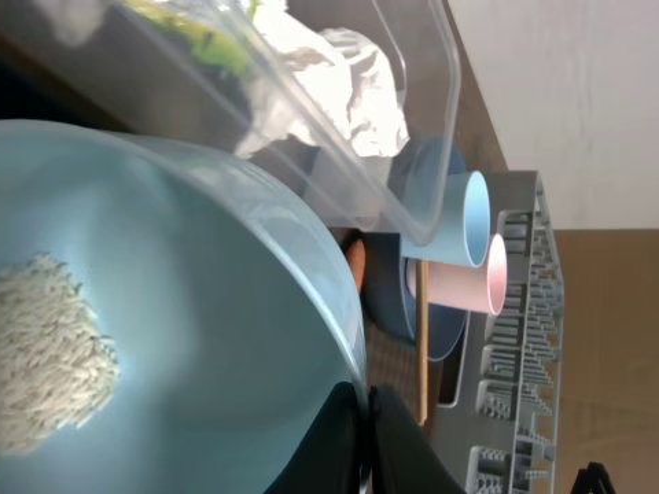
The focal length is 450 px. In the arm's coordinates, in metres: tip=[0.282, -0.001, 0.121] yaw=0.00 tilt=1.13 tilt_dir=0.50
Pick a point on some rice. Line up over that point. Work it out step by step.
Rice: pixel (15, 356)
Spot straight below the gripper: (88, 349)
Offset right in the image ≈ -0.016 m
Offset up in the image ≈ 0.000 m
Image right, in the arm's axes = (cos(yaw), sin(yaw)) = (cos(0.00), sin(0.00)) = (1.000, 0.000)
Image up, in the arm's axes = (-sin(yaw), cos(yaw)) = (0.000, 1.000)
Move = offset right × image right + offset up × image up = -0.016 × (1.000, 0.000) + 0.000 × (0.000, 1.000) = (-0.016, 0.000) m
New position = tip + move = (0.282, -0.001) + (-0.016, 0.000) = (0.266, -0.001) m
Distance to move = √((-0.016)² + 0.000²) = 0.016 m
Lined up before moving (within 0.02 m)? 0.016 < 0.02, so yes
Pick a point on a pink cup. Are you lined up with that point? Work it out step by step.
Pink cup: pixel (467, 288)
Spot straight below the gripper: (88, 349)
Offset right in the image ≈ 0.309 m
Offset up in the image ≈ -0.003 m
Image right, in the arm's axes = (cos(yaw), sin(yaw)) = (cos(0.00), sin(0.00)) = (1.000, 0.000)
Image up, in the arm's axes = (-sin(yaw), cos(yaw)) = (0.000, 1.000)
Move = offset right × image right + offset up × image up = 0.309 × (1.000, 0.000) + (-0.003) × (0.000, 1.000) = (0.309, -0.003) m
New position = tip + move = (0.282, -0.001) + (0.309, -0.003) = (0.591, -0.004) m
Distance to move = √(0.309² + (-0.003)²) = 0.309 m
Lined up (within 0.02 m)? 0.309 ≥ 0.02, so no
